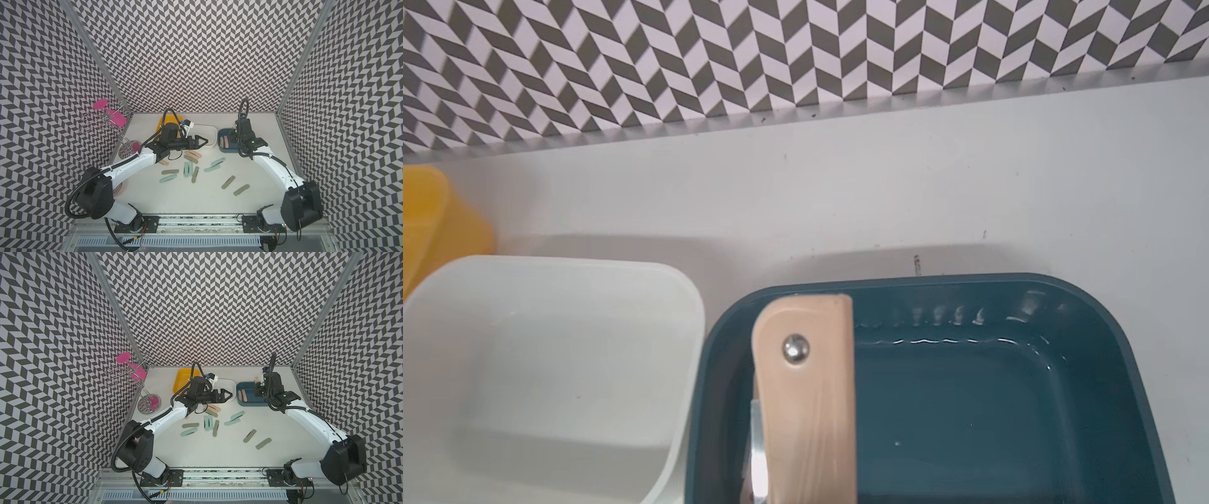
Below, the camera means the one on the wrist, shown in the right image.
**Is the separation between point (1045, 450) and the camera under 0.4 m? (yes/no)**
Yes

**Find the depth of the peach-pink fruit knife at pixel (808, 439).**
8.2 cm

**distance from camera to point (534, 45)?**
40.1 cm

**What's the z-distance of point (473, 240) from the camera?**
36.0 cm

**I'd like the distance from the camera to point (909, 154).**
40.4 cm

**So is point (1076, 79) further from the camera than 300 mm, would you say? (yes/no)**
Yes

